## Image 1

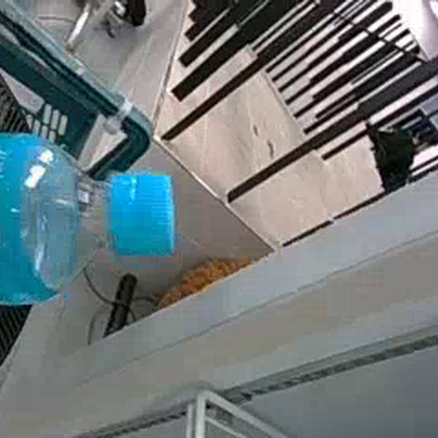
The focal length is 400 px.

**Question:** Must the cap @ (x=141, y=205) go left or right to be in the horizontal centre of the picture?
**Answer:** right

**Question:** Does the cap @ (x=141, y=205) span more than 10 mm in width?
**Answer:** yes

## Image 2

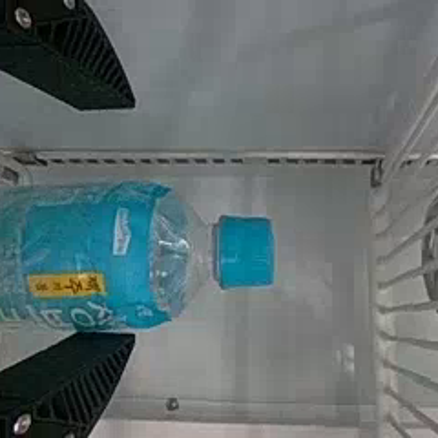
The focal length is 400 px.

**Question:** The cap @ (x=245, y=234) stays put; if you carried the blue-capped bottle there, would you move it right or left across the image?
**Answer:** right

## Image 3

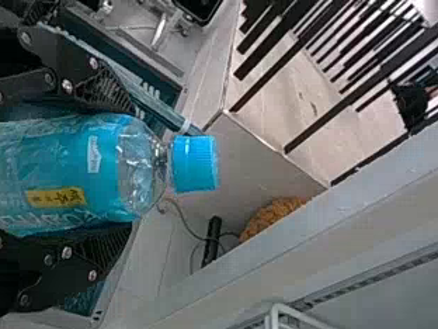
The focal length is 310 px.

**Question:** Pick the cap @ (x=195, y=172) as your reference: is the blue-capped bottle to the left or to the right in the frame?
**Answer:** left

